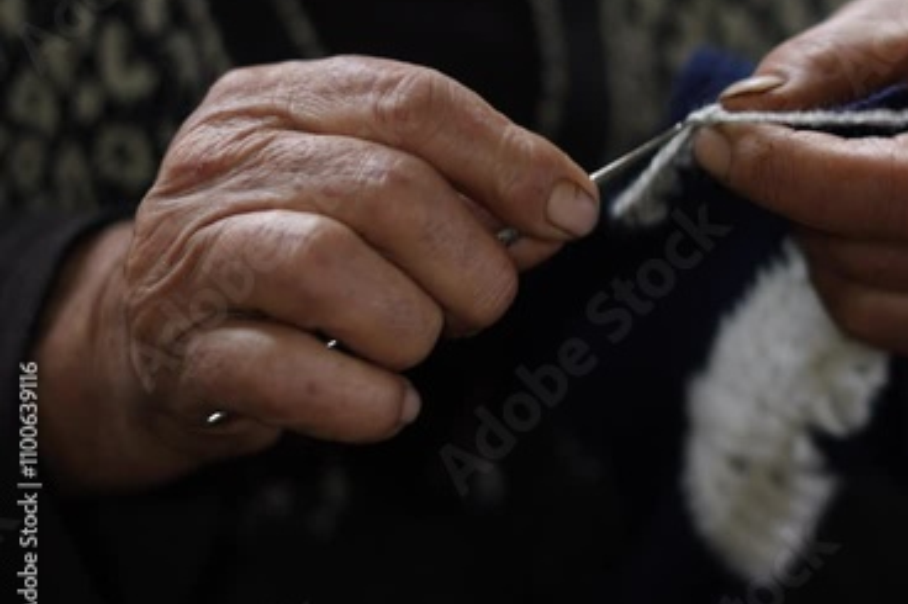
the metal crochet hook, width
The metal crochet hook: about 0.3 centimeters.
